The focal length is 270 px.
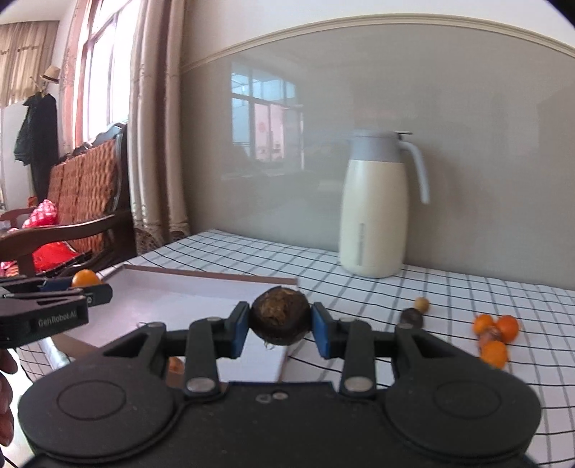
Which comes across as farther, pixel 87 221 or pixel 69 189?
pixel 69 189

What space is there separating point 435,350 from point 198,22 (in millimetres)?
1056

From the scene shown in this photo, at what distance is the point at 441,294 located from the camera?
0.42m

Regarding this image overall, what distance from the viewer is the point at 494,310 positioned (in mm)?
344

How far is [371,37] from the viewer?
44.2 cm

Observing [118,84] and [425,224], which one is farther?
[118,84]

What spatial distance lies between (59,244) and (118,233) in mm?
470

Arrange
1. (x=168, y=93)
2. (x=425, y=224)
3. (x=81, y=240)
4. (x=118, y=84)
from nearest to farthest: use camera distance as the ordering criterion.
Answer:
(x=425, y=224)
(x=168, y=93)
(x=81, y=240)
(x=118, y=84)

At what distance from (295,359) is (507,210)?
51.0 centimetres

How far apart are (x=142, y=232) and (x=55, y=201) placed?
1.31 m

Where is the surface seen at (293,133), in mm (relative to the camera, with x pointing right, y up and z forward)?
(26, 272, 614)

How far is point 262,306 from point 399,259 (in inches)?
17.00

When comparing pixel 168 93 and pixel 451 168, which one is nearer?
pixel 451 168

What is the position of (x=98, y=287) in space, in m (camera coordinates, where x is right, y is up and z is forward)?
(-0.162, -0.037, 0.194)

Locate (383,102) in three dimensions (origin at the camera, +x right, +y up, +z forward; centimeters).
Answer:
(21.7, 30.3, 48.5)

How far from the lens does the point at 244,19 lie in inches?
22.86

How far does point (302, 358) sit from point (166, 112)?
0.76 m

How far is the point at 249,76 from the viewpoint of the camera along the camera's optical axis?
0.62 metres

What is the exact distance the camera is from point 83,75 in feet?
4.36

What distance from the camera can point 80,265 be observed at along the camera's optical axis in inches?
29.83

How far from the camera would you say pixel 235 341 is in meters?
0.09

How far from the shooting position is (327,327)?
0.326ft

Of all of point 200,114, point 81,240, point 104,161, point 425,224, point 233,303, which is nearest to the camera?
point 233,303
